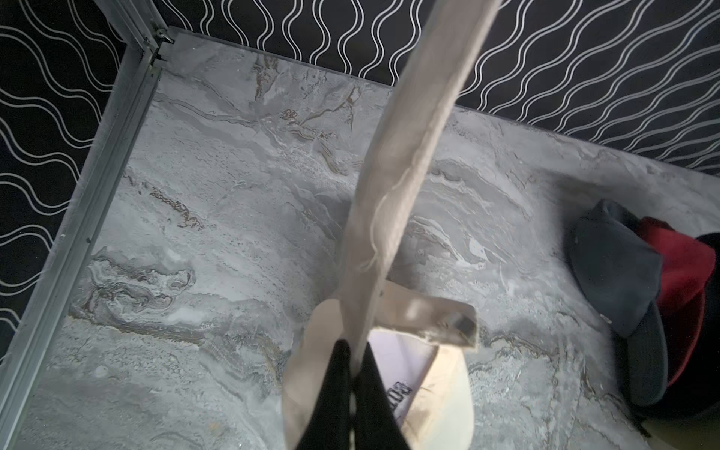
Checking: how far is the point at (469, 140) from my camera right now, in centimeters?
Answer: Around 41cm.
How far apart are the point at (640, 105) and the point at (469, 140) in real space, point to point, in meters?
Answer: They're about 0.27m apart.
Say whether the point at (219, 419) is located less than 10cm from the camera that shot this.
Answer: No.
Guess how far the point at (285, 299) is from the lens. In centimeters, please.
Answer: 29cm or so.
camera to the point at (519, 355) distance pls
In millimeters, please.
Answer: Somewhere near 334mm.
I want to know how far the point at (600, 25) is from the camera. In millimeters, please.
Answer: Depth: 307mm.
